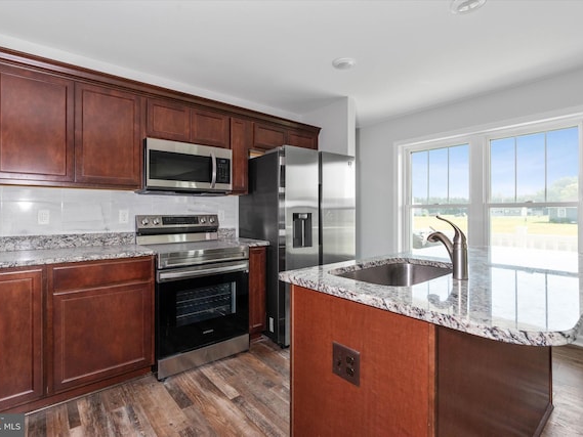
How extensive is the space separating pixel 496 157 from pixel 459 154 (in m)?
0.37

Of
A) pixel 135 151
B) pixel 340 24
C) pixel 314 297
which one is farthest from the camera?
pixel 135 151

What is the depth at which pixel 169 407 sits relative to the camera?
189cm

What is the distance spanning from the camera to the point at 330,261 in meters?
3.12

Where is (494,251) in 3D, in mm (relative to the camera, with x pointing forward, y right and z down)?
(2128, 1340, 217)

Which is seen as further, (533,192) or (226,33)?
(533,192)

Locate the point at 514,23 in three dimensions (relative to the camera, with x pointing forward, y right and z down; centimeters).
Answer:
(207, 143, -126)

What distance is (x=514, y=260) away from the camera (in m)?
1.74

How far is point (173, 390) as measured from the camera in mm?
2087

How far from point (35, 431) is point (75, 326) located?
545 millimetres

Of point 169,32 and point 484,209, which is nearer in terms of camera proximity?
point 169,32

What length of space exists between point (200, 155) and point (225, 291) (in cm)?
119

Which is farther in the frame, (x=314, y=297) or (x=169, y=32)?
(x=169, y=32)

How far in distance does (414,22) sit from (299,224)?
5.65 ft

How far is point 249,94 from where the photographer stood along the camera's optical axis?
328cm

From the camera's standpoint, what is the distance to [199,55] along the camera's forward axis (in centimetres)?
245

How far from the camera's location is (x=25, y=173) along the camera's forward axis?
6.62 feet

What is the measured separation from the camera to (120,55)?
243 centimetres

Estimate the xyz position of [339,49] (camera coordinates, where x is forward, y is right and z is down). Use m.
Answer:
(2.39, 0.36, -1.28)

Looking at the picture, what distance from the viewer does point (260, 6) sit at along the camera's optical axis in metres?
1.88

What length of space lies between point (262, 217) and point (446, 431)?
2.27m

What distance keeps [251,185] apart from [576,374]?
2.98 meters

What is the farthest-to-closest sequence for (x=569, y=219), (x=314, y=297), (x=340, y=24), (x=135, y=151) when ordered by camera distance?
(x=569, y=219), (x=135, y=151), (x=340, y=24), (x=314, y=297)
